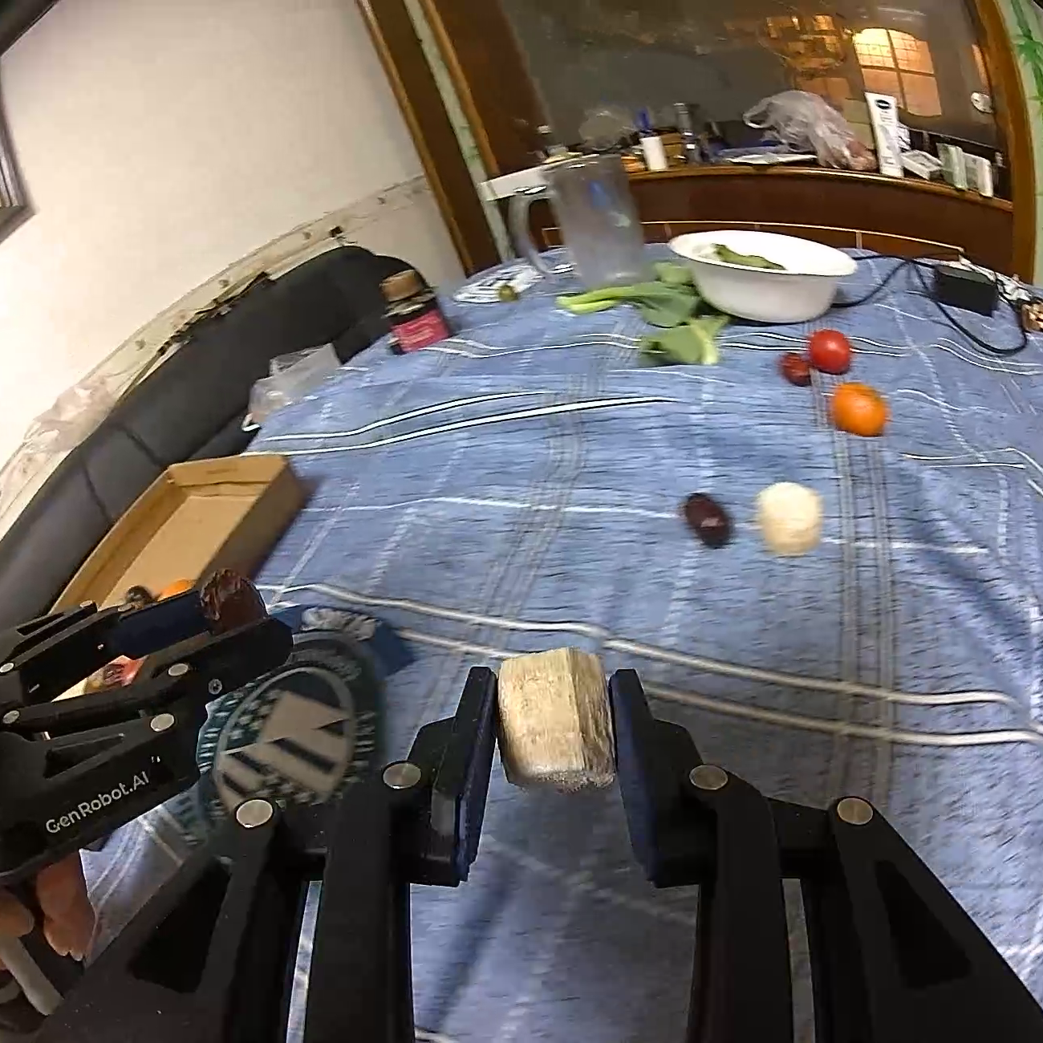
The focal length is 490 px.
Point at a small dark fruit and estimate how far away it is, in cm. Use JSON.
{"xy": [797, 368], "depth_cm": 26.1}
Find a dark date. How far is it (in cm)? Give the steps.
Pixel: (707, 521)
Edges: (685, 497), (729, 542)
Apparent size = √((729 - 685)² + (542 - 497)²) = 63 px
Actual size ≈ 2.6 cm
Distance from the camera = focal length · actual size / apparent size = 490 · 2.6 / 63 = 20.2 cm
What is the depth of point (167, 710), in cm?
9.8
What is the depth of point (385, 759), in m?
0.174
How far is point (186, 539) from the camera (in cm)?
33.7
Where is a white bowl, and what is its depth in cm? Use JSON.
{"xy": [763, 281], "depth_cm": 28.4}
